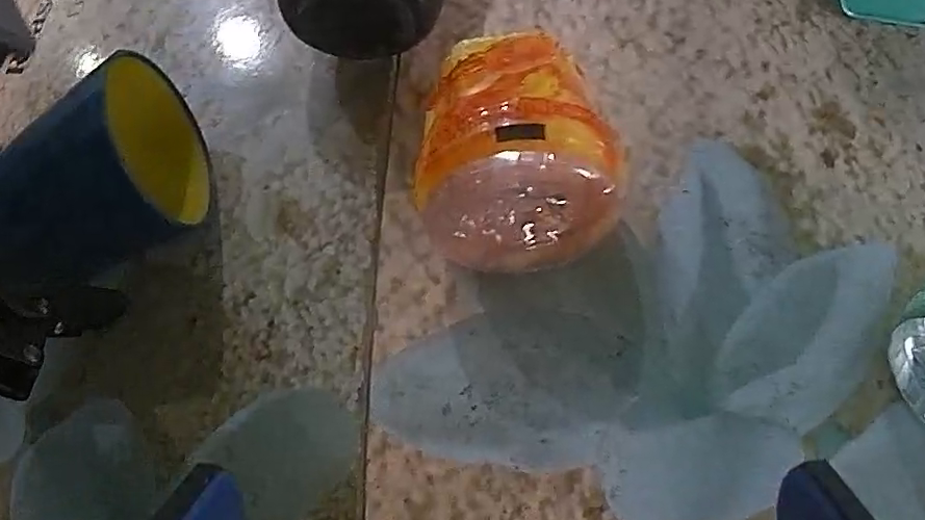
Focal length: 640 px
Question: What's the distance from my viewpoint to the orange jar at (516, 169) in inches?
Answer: Approximately 6.8 inches.

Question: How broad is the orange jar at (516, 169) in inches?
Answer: Approximately 2.4 inches.

